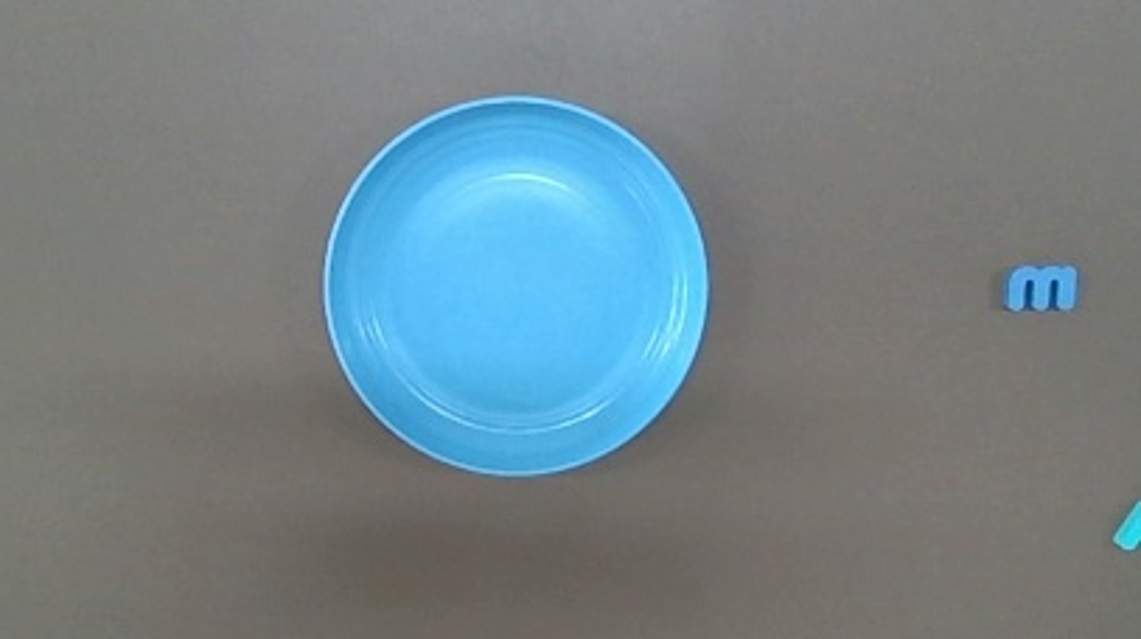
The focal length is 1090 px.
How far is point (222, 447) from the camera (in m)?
0.59
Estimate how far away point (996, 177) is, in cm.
57.8
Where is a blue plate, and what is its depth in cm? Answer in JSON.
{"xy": [514, 262], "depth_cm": 57.2}
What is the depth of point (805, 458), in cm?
60.1
